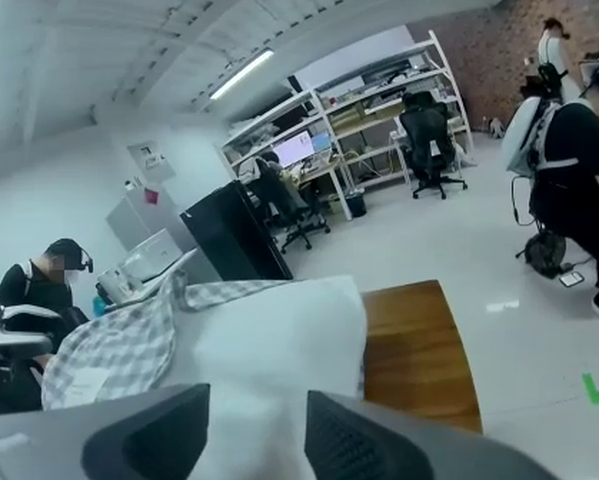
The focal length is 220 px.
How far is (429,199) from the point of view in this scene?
7.572ft

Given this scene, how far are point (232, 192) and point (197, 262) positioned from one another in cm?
94.4

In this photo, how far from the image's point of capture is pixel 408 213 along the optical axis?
7.253 feet

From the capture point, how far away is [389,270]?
154.1 cm

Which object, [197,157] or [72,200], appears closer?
[72,200]

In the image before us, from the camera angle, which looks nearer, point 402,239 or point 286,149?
point 402,239

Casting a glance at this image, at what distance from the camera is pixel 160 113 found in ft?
8.668

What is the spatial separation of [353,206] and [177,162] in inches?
95.11

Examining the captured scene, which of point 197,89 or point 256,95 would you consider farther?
point 256,95

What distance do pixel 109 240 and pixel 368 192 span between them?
11.298 feet

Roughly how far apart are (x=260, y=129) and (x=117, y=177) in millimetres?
2845

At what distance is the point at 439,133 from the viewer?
6.600 feet

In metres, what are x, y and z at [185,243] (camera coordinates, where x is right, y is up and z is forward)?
(-1.161, -0.005, 2.026)

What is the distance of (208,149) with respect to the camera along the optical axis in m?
3.370

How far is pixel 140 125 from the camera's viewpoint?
7.529 ft

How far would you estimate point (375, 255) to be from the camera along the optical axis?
5.901 feet

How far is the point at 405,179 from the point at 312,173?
1.417 meters

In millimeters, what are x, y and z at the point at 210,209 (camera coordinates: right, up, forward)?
(-604, 229, 1430)

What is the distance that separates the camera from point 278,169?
7.560 feet

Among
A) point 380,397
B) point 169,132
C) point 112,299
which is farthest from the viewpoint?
point 169,132

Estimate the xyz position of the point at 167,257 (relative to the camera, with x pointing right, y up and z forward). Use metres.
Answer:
(-0.923, -0.099, 1.348)

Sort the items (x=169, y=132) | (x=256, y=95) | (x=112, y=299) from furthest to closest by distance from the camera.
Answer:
(x=256, y=95) → (x=169, y=132) → (x=112, y=299)

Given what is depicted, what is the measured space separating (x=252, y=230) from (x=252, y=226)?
37 millimetres
